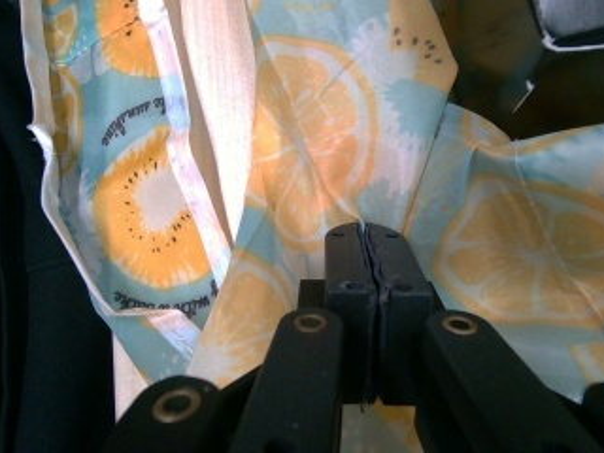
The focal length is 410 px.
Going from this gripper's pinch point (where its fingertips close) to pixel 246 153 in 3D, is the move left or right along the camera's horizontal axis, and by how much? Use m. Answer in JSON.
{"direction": "left", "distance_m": 0.029}

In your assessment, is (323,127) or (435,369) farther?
(323,127)

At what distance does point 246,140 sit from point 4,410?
0.149 m

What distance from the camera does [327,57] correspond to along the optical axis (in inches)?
4.21

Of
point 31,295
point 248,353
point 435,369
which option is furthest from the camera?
point 31,295

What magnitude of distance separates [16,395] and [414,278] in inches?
6.75

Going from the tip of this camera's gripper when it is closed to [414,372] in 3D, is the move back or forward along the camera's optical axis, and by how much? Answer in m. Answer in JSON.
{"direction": "back", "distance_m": 0.036}

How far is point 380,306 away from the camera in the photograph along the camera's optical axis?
0.253 feet

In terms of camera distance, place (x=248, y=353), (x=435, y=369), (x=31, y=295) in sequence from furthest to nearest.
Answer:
(x=31, y=295)
(x=248, y=353)
(x=435, y=369)

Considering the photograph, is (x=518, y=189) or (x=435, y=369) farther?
(x=518, y=189)

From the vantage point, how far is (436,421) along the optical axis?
66 mm

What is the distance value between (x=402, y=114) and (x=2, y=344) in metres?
0.177

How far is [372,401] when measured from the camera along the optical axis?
0.267 ft

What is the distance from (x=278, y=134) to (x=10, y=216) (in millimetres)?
137

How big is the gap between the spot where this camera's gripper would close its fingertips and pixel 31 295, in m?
0.143

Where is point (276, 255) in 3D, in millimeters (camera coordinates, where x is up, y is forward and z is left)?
(-7, 105, 6)

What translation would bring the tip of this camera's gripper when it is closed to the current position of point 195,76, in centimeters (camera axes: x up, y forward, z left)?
(4.7, 0.1, 4.3)

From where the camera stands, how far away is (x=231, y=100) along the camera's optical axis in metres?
0.111

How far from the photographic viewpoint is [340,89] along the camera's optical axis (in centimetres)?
10.7

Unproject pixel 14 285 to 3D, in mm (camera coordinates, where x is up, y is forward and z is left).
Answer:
(-25, 175, 119)

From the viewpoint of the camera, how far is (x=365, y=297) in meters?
0.076

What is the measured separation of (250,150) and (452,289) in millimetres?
64

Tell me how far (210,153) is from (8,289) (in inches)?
4.83

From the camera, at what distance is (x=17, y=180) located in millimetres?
181

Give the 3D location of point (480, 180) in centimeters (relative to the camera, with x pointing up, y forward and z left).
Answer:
(1.2, 10.2, -4.5)

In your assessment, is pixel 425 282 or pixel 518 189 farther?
pixel 518 189

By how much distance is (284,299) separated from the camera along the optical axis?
0.331 feet
